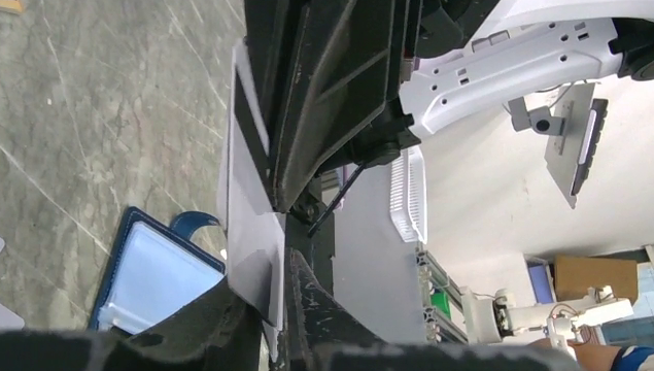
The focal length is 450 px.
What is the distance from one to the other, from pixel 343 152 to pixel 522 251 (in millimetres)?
2124

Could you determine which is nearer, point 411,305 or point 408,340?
point 408,340

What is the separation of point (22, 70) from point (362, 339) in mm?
285

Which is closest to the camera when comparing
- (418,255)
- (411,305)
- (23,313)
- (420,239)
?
(23,313)

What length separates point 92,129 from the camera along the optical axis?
296mm

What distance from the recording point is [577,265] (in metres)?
2.38

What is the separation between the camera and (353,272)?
2.054 ft

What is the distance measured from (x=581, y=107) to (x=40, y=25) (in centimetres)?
73.7

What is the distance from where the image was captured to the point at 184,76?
406 millimetres

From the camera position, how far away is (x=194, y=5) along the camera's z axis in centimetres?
45.6

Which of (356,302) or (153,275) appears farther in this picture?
(356,302)

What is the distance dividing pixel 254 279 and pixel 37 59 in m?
0.26

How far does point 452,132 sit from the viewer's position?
142.5 centimetres

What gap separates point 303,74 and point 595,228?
2381mm

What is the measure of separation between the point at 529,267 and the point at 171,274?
249.2 cm

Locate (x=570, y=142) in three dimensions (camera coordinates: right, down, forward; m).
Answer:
(0.399, -0.070, 0.767)

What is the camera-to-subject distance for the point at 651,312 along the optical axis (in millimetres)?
2302

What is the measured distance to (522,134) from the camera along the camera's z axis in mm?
1459

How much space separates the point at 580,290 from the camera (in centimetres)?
232.5

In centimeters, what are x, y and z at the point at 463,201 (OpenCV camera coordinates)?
(55.3, 6.7, 185.4)

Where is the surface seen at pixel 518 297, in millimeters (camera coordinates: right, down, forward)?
(1002, 589, 2385)

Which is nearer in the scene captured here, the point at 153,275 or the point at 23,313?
the point at 23,313

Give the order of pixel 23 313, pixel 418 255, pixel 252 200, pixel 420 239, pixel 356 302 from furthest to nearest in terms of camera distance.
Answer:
1. pixel 418 255
2. pixel 420 239
3. pixel 356 302
4. pixel 23 313
5. pixel 252 200
